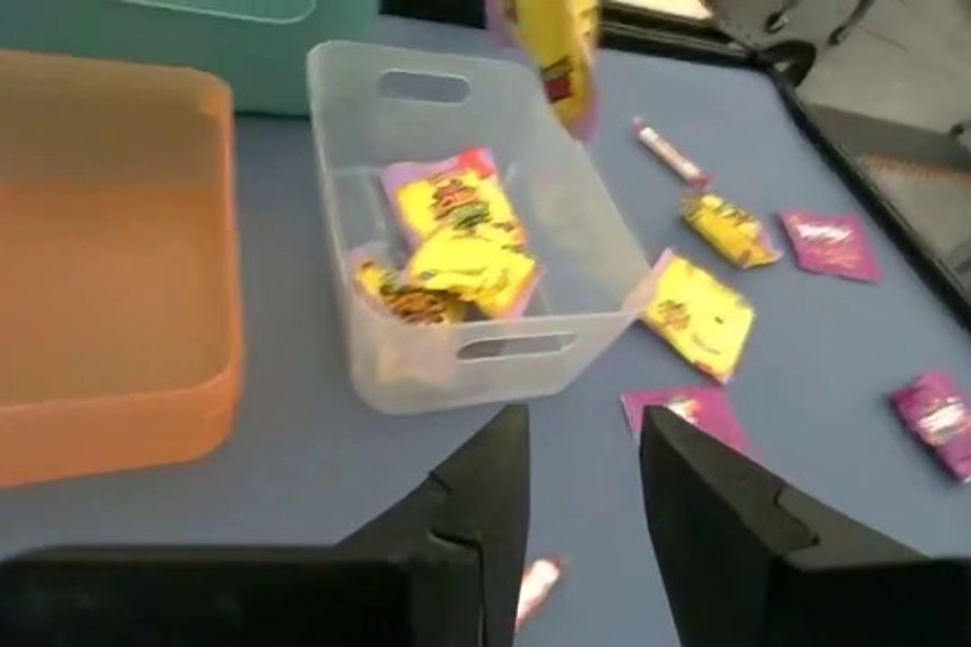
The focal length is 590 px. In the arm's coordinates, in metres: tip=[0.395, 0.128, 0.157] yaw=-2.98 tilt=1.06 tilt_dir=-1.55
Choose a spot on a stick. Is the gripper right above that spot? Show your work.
Stick: pixel (538, 579)
Going straight down, the gripper lands at: (462, 627)
Gap right in the image ≈ 0.029 m
Gap up in the image ≈ 0.019 m
Image right, in the arm's axes = (cos(yaw), sin(yaw)) = (cos(-2.98), sin(-2.98)) = (-0.987, -0.161)
Image up, in the arm's axes = (-sin(yaw), cos(yaw)) = (0.161, -0.987)
Move = gap right × image right + gap up × image up = 0.029 × (-0.987, -0.161) + 0.019 × (0.161, -0.987) = (-0.026, -0.023) m
New position = tip + move = (0.395, 0.128) + (-0.026, -0.023) = (0.369, 0.105) m
Distance to move = √((-0.026)² + (-0.023)²) = 0.035 m
Lined up (within 0.02 m)? 0.035 ≥ 0.02, so no
